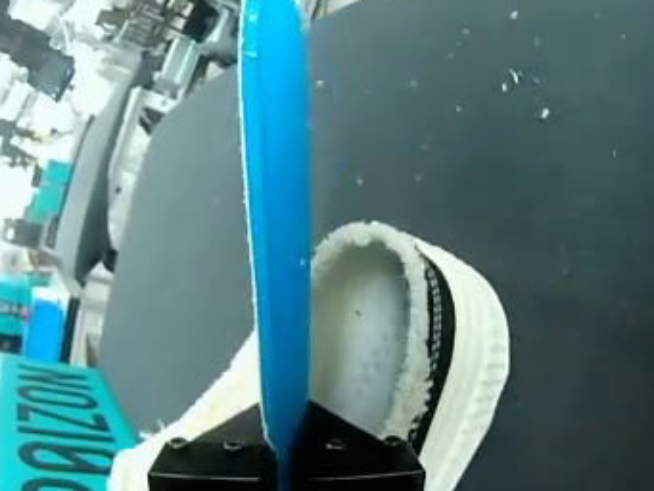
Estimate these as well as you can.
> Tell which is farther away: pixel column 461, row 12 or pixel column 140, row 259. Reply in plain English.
I think pixel column 140, row 259.
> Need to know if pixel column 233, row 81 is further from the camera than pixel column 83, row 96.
no
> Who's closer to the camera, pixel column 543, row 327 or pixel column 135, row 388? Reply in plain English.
Pixel column 543, row 327 is nearer.
